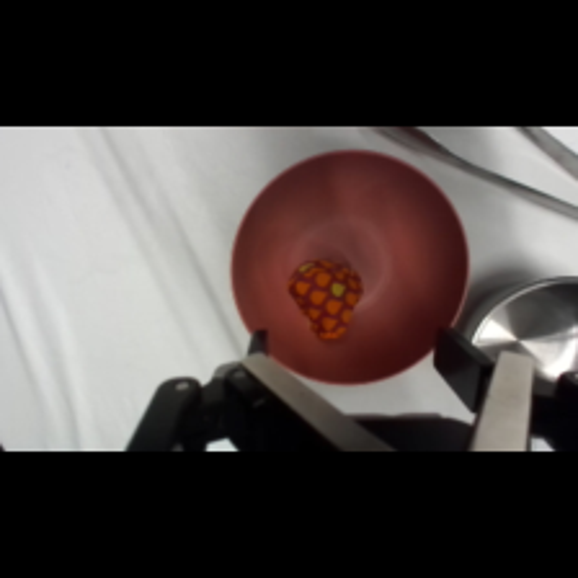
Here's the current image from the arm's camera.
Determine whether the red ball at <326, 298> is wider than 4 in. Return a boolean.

False

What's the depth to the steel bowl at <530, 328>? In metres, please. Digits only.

0.278

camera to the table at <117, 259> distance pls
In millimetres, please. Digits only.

308

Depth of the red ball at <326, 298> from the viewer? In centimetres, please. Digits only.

27.7

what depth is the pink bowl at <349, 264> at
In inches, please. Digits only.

11.2

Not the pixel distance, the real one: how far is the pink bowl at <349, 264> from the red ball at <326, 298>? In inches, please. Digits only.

1.5

